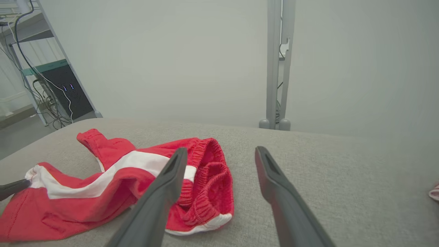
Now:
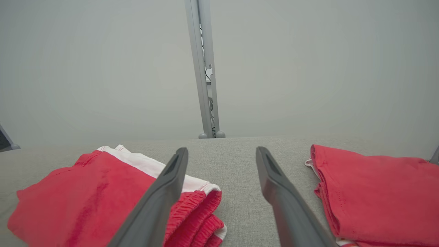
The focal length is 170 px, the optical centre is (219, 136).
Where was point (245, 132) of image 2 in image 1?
[316, 123]
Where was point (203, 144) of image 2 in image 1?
[273, 138]
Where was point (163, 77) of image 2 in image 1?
[230, 54]
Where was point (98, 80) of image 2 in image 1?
[166, 56]
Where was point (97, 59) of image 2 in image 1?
[167, 34]
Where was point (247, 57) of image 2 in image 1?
[338, 28]
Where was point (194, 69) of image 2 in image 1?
[267, 44]
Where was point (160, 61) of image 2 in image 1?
[229, 35]
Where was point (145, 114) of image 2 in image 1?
[207, 93]
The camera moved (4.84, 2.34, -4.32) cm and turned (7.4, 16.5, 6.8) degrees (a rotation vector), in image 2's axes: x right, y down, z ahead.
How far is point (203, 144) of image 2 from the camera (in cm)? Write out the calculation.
In image 1: (273, 138)
Lens distortion: small
Corrected for the turn = (273, 138) rotated by (-7.4, -16.5, -6.8) degrees = (224, 156)
Parallax in x = 224 - 203 = 21 px
Pixels from centre = 224 - 219 = 5 px
Depth = (focal length · move right - pixels from centre · move ahead) / parallax = (170 · 4.84 - 5 · (-4.32)) / 21 = (822.8 - (-21.6)) / 21 = 844.4 / 21 = 40.2 cm
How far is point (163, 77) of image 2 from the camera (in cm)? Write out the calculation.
In image 1: (230, 54)
Lens distortion: small
Corrected for the turn = (230, 54) rotated by (-7.4, -16.5, -6.8) degrees = (173, 80)
Parallax in x = 173 - 163 = 10 px
Pixels from centre = 173 - 219 = -46 px
Depth = (focal length · move right - pixels from centre · move ahead) / parallax = (170 · 4.84 - (-46) · (-4.32)) / 10 = (822.8 - 198.72) / 10 = 624.08 / 10 = 62.4 cm
